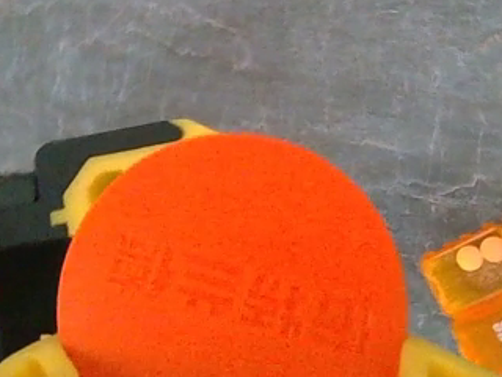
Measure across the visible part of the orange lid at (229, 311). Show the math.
Actual size ≈ 4.7 cm
Opposite edges: (58, 311), (407, 311)
Apparent size = 407 - 58 = 349 px
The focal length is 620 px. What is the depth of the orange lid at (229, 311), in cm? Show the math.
Distance from the camera = focal length * actual size / apparent size = 620 * 4.7 / 349 = 8.3 cm
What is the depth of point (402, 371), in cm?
8.1
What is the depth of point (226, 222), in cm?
8.5
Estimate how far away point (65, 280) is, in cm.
8.4
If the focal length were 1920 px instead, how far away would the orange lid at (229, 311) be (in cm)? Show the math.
Distance from the camera = focal length * actual size / apparent size = 1920 * 4.7 / 349 = 25.9 cm
